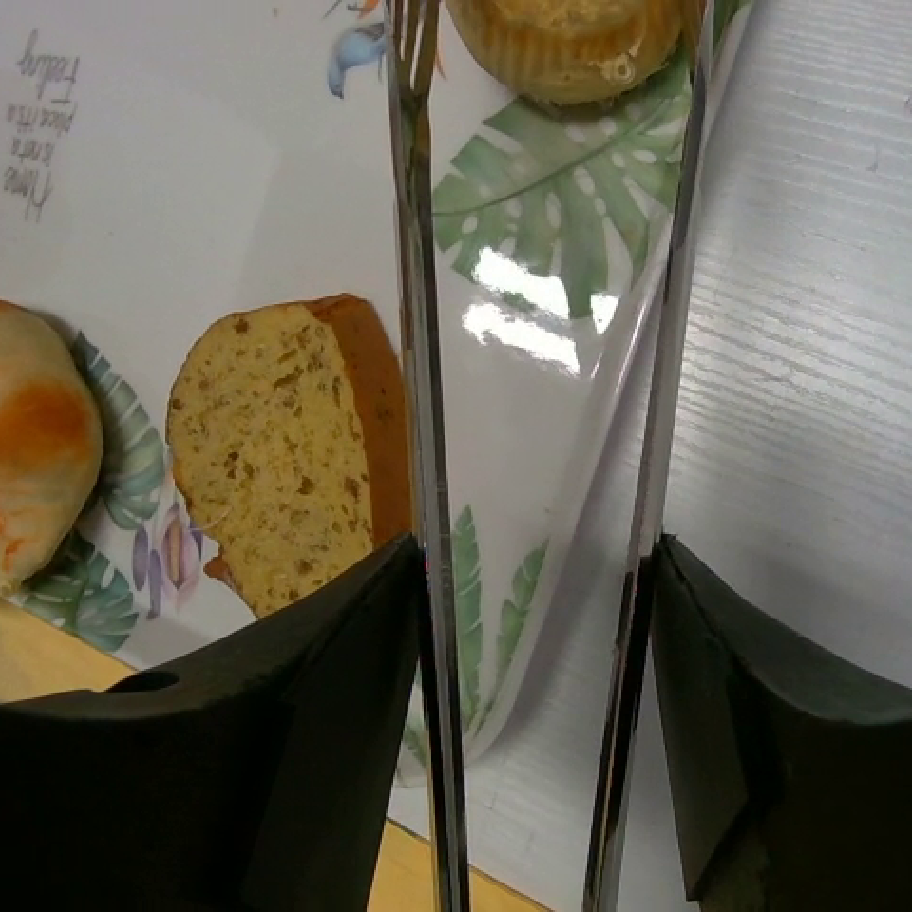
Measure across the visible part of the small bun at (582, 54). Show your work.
True size ≈ 5.4 cm
Opposite edges: (472, 54), (673, 54)
Apparent size = 673 − 472 = 201 px
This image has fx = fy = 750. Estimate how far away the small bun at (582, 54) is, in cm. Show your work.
Distance = focal length × true size ÷ apparent size = 750 × 5.4 ÷ 201 = 20.1 cm
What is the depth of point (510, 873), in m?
0.229
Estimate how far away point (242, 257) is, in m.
0.241
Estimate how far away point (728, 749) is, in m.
0.078
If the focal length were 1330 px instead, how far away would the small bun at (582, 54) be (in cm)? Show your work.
Distance = focal length × true size ÷ apparent size = 1330 × 5.4 ÷ 201 = 35.7 cm
